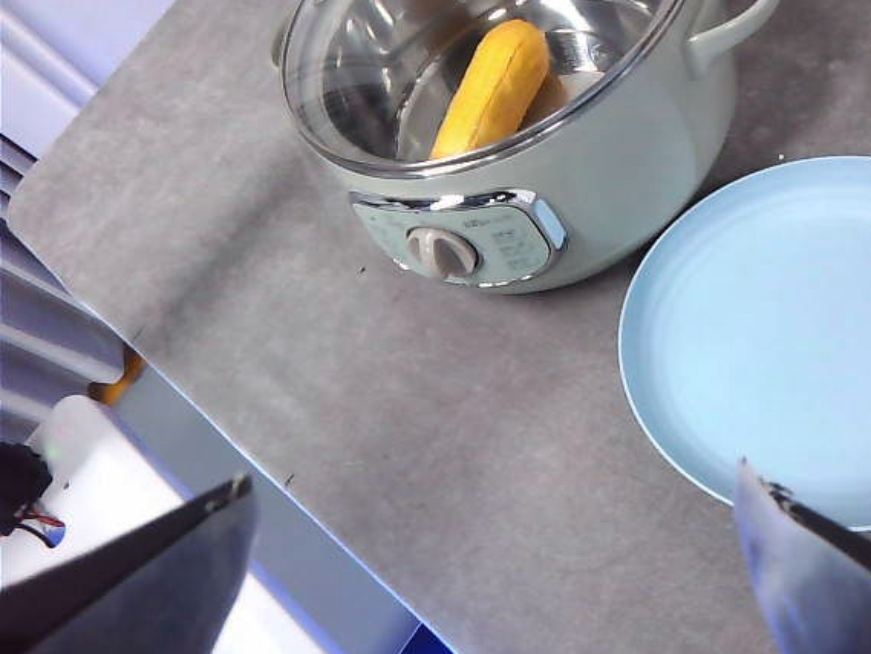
**To aim the TCP right at the steamer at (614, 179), is that up or down in the image?**
up

**Should the hand be moved left or right to match up with the steamer?**
right

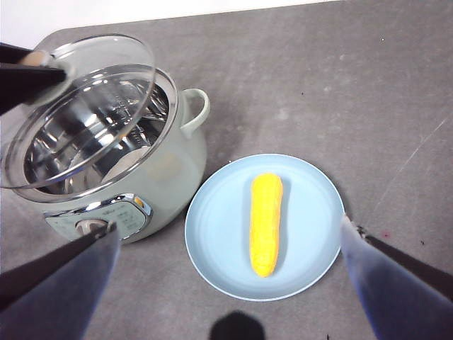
**To aim the TCP right at the plate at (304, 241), is that up or down in the image?**
down

**Should the hand be moved left or right to match up with the plate?**
right

